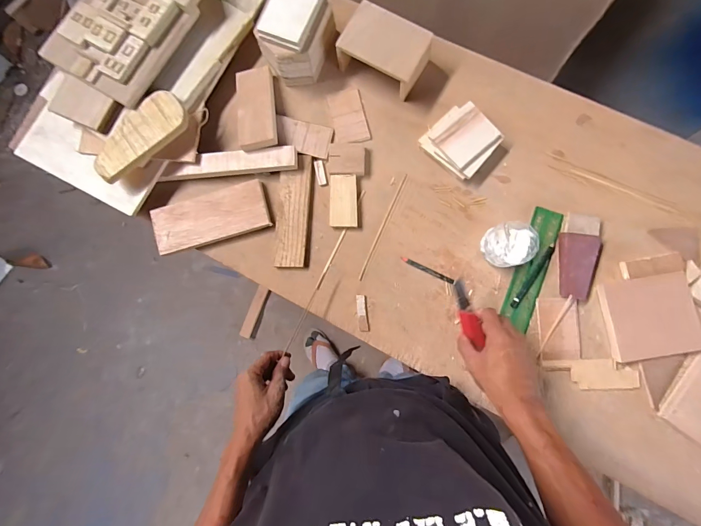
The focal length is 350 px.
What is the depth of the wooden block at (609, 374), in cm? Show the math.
Endpoints: (570, 374), (639, 374)
Actual span ≈ 10.5 cm
Span in the image = 639 - 570 = 69 px
Depth = focal length × actual span / span in the image = 350 × 10.5 / 69 = 53.3 cm
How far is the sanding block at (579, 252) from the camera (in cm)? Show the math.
Endpoints: (589, 215), (575, 300)
Actual span ≈ 13.4 cm
Span in the image = √((589 - 575)² + (300 - 215)²) = 86 px
Depth = focal length × actual span / span in the image = 350 × 13.4 / 86 = 54.5 cm
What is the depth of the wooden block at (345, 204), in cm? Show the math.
Endpoints: (343, 174), (343, 228)
Actual span ≈ 9.1 cm
Span in the image = 228 - 174 = 54 px
Depth = focal length × actual span / span in the image = 350 × 9.1 / 54 = 59.0 cm
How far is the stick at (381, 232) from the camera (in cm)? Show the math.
Endpoints: (406, 174), (358, 280)
Actual span ≈ 19.6 cm
Span in the image = √((406 - 358)² + (280 - 174)²) = 116 px
Depth = focal length × actual span / span in the image = 350 × 19.6 / 116 = 59.1 cm
